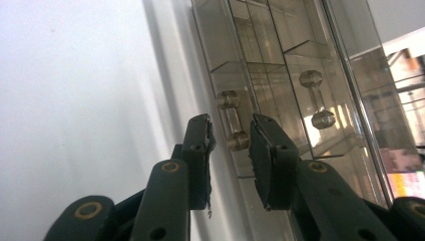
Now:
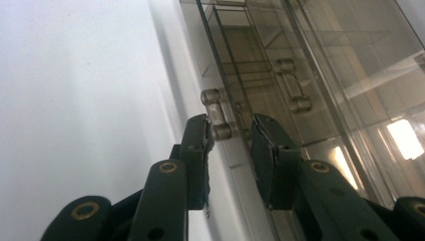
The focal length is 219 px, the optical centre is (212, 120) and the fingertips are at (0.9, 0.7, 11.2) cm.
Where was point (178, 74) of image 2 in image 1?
[169, 61]
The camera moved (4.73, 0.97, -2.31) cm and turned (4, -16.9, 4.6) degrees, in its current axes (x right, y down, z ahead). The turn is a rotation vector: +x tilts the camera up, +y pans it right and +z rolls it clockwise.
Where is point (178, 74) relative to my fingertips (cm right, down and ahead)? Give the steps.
In image 1: (169, 61)
Lens distortion: small
Corrected for the turn = (169, 61) rotated by (-4, 16.9, -4.6) degrees = (230, 79)
Disparity in x = 230 - 178 = 52 px
Pixels from centre = 230 - 212 = 18 px
Depth = (focal length · move right - pixels from centre · move ahead) / disparity = (219 · 4.73 - 18 · (-2.31)) / 52 = (1035.87 - (-41.58)) / 52 = 1077.45 / 52 = 20.7 cm
Right of the camera = (x - centre x) · depth / focal length = (178 - 212) · 20.7 / 219 = -3.2 cm
Down from the camera = (y - centre y) · depth / focal length = (74 - 120) · 20.7 / 219 = -4.3 cm
Offset = (right, down, depth) - fingertips = (-3.2, -4.3, 20.7) - (0.9, 0.7, 11.2) = (-4.1, -5.0, 9.5) cm
Would the fingertips close on that exact spot? no
